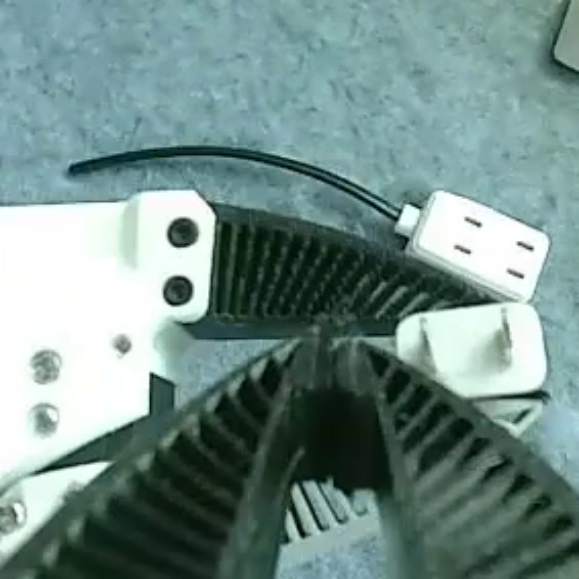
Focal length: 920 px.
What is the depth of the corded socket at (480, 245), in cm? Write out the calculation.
Physical size ≈ 5.0 cm
Edge pixels: (415, 215), (539, 272)
Apparent size = sqrt((539 - 415)^2 + (272 - 215)^2) = 136 px
Distance = focal length * physical size / apparent size = 920 * 5.0 / 136 = 33.8 cm
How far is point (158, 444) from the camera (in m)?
0.101
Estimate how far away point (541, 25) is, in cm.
39.7
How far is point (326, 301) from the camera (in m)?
0.181
